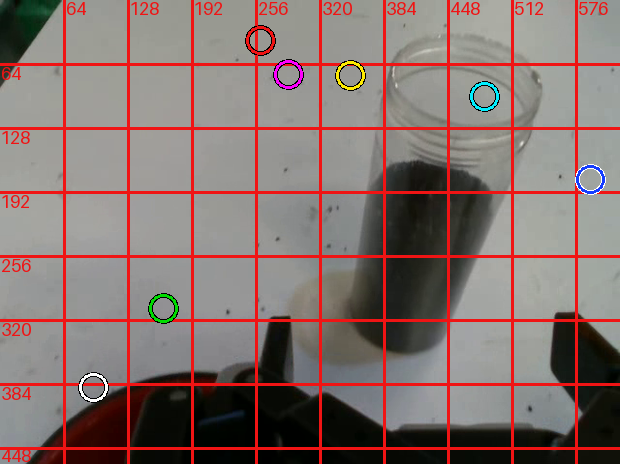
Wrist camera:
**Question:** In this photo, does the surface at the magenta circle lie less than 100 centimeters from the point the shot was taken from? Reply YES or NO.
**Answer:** YES

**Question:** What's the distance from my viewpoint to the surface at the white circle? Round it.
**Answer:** 34 centimeters

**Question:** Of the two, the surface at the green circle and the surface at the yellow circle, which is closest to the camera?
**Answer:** the surface at the green circle

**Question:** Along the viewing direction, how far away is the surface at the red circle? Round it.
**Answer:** 57 centimeters

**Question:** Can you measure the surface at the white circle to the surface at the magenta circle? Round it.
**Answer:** 32 centimeters

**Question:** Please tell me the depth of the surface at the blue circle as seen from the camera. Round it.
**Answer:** 46 centimeters

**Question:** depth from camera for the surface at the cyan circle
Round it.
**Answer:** 24 centimeters

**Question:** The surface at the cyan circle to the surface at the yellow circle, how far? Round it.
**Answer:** 31 centimeters

